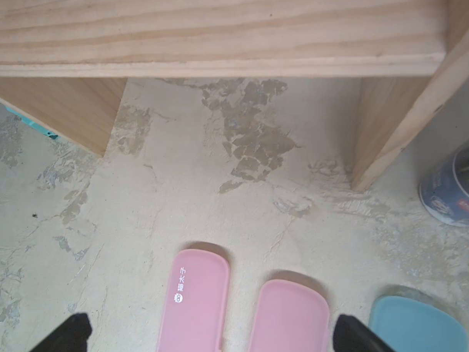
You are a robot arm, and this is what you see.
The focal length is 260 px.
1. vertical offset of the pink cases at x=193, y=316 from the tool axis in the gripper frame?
down: 180 millimeters
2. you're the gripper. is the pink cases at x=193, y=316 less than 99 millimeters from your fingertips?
no
